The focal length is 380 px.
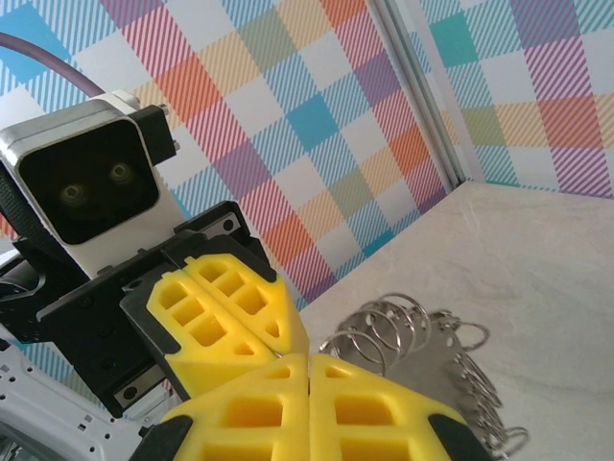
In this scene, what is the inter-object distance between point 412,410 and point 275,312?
0.07 meters

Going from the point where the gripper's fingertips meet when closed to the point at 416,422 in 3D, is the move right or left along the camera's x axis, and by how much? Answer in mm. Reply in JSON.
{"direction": "right", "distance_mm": 17}

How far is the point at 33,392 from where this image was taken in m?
0.41

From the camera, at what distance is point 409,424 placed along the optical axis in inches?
2.37

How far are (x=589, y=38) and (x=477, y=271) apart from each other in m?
0.35

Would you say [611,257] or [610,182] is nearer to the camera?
[611,257]

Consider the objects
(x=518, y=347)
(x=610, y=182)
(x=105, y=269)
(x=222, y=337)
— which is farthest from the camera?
(x=610, y=182)

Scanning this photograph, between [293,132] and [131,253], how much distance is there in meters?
0.63

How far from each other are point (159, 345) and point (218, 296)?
0.03 m

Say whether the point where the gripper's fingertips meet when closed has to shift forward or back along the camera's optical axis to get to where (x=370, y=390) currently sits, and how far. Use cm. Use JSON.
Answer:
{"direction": "back", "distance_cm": 2.1}

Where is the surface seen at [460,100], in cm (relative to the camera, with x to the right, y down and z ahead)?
(32.1, -26.6, 75.9)

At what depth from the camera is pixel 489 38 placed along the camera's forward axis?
2.039 feet

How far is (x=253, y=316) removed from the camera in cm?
13.2

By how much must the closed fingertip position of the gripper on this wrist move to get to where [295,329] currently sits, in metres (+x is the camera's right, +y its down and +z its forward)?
(-0.004, -0.001, 0.039)

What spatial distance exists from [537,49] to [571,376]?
46.6 cm

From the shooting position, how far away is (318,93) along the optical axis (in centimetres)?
76.0

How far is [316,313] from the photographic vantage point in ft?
2.44

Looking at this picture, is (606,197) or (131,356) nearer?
(131,356)

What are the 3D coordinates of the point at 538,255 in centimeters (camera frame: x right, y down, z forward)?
(35.9, 3.7, 56.9)

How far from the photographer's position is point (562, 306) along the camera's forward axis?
479 mm

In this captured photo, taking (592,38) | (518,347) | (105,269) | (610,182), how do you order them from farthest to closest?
1. (610,182)
2. (592,38)
3. (518,347)
4. (105,269)

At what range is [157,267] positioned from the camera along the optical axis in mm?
159

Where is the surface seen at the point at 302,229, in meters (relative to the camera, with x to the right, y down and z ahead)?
(0.000, -0.006, 0.812)

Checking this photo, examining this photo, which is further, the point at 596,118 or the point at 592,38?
the point at 596,118

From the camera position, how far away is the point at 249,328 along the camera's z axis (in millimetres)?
128

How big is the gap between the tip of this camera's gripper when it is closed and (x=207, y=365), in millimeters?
41

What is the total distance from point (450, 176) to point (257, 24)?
0.55m
